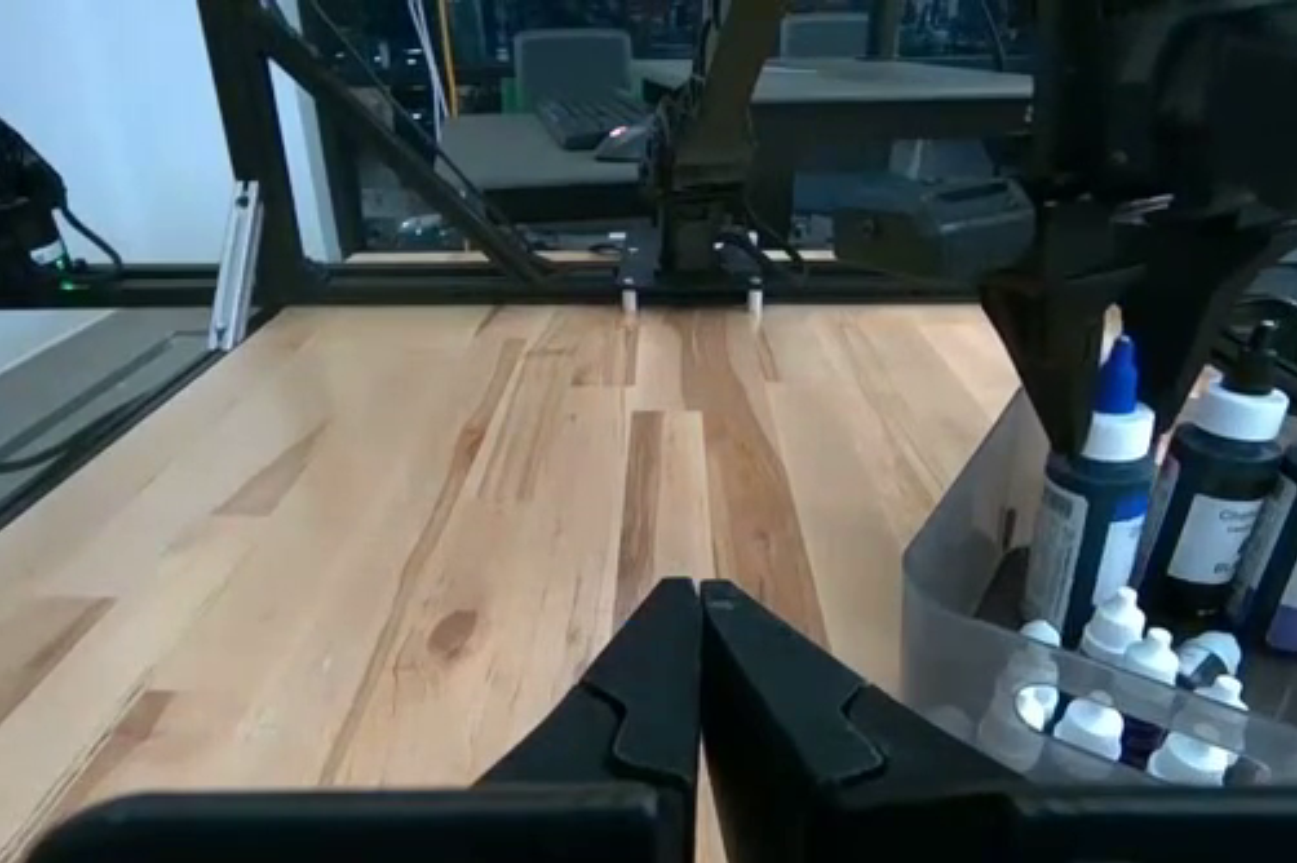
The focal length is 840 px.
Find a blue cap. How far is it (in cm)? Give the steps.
Pixel: (1117, 375)
Edge pixels: (1114, 342), (1114, 412)
Apparent span = 412 - 342 = 70 px
Real span ≈ 2.3 cm
Depth = focal length × real span / apparent span = 840 × 2.3 / 70 = 27.6 cm
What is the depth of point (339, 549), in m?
0.40
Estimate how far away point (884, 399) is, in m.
0.55
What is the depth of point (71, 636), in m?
0.35
